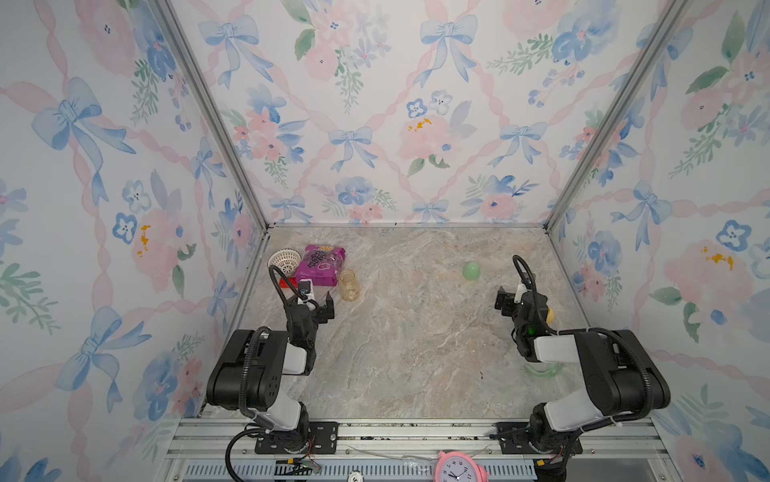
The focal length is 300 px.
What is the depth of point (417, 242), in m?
1.194
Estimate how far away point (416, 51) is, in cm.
80.3
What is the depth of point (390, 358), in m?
0.889
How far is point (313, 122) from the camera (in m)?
0.950
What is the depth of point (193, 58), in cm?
79.2
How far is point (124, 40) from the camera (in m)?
0.616
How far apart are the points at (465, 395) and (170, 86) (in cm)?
111.4
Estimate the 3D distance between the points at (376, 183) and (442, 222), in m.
0.342
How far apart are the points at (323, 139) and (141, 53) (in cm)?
46.8
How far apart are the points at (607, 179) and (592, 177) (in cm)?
7.8
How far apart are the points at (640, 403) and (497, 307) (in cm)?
47.0
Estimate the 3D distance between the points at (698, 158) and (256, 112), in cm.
114.4
